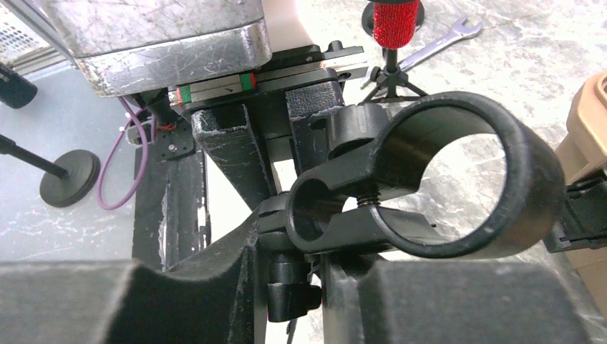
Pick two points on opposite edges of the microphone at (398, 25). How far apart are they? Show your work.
True span ≈ 3.8 cm
Opposite edges: (374, 25), (415, 25)
Apparent span = 415 - 374 = 41 px
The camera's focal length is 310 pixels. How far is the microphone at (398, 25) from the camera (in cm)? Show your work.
Distance = focal length · true span / apparent span = 310 · 3.8 / 41 = 28.7 cm
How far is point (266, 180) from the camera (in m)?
0.14
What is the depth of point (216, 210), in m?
0.47
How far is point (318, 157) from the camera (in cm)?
13.7
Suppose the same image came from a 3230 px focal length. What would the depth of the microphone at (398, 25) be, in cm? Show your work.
Distance = focal length · true span / apparent span = 3230 · 3.8 / 41 = 299.4 cm
